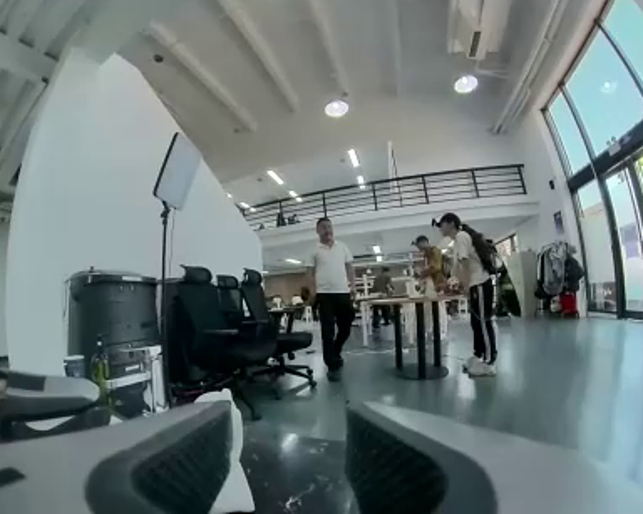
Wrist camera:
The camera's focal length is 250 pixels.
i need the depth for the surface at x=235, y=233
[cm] 451.0 cm.
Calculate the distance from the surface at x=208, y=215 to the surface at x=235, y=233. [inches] 34.6 in.
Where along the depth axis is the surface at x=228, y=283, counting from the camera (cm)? 322.9 cm.
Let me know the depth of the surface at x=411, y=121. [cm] 684.6 cm.
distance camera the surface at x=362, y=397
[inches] 77.2 in.
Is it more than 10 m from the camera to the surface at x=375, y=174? No.
